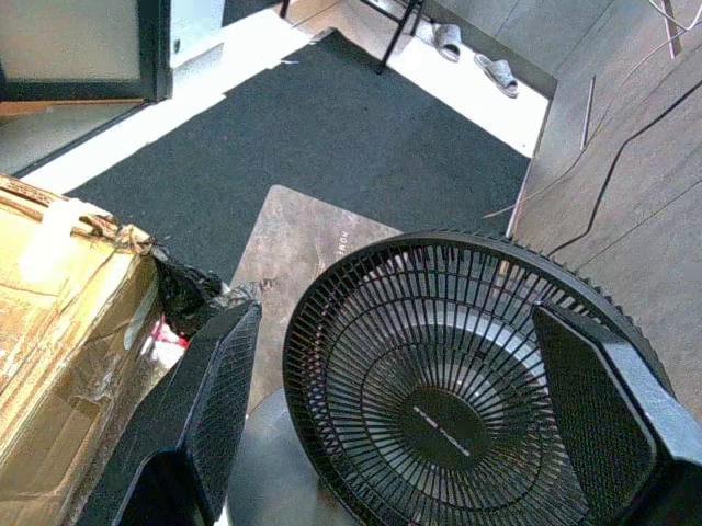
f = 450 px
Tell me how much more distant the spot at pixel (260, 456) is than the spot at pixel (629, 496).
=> About 606 millimetres.
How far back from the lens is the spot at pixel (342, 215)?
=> About 1046 millimetres.
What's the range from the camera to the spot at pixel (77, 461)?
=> About 337 millimetres.
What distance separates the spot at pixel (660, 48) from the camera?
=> About 965 millimetres.
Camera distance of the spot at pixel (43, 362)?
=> About 303 millimetres.
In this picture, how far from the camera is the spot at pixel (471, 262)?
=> About 307 millimetres.
